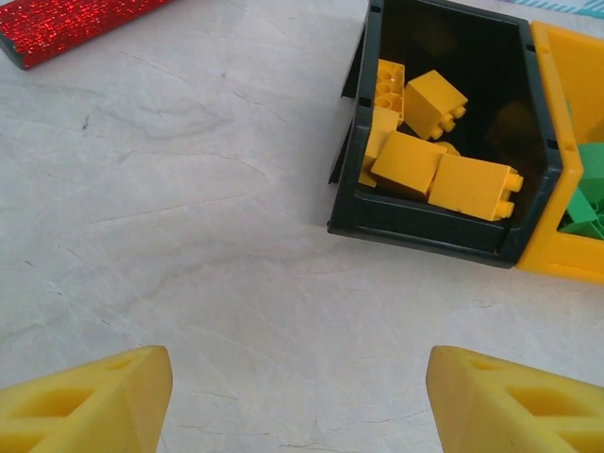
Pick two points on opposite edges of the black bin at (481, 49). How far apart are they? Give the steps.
True span ≈ 12.2 cm
Edge pixels: (351, 109), (559, 151)
Apparent span = √((559 - 351)² + (151 - 109)²) = 212 px
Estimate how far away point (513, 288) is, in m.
0.26
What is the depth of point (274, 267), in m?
0.24
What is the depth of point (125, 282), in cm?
22.0
